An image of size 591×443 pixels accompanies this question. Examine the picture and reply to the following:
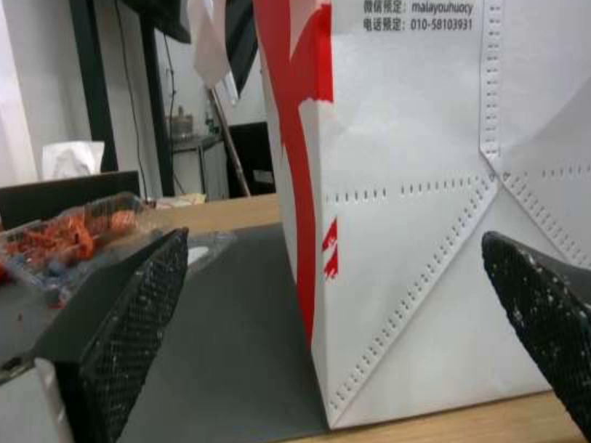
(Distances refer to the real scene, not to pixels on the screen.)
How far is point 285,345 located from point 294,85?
148 mm

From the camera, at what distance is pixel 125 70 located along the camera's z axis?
45.60 inches

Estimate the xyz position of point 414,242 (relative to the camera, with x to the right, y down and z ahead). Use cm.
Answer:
(5.7, 0.7, 16.7)

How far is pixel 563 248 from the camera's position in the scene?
17.3cm

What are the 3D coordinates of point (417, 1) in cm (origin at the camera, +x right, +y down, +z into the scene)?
(5.4, -7.3, 15.2)

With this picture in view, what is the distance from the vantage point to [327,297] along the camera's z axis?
16.7 cm

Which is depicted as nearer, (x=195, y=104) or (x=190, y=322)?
(x=190, y=322)

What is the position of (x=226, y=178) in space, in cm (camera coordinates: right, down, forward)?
(-53.4, -25.3, 272.6)

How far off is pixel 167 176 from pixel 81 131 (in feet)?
1.697

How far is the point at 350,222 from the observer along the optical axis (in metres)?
0.163

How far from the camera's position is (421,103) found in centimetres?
15.9

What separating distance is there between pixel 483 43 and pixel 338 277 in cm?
10.5

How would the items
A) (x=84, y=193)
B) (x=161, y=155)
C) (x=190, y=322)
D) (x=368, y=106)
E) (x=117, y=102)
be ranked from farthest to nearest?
(x=161, y=155), (x=117, y=102), (x=84, y=193), (x=190, y=322), (x=368, y=106)

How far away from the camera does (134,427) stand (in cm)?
21.2

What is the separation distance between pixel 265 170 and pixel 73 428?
2675 mm

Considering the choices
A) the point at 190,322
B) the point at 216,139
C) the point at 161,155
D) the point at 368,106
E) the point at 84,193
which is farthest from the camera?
the point at 216,139

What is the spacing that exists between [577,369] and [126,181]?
30.75 inches

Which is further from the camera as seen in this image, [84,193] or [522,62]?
[84,193]

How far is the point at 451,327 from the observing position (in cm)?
17.5

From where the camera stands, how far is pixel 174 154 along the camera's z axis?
1.799 meters

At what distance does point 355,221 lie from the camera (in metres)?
0.163

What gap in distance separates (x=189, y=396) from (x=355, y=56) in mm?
184

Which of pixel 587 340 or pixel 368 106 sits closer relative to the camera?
pixel 587 340
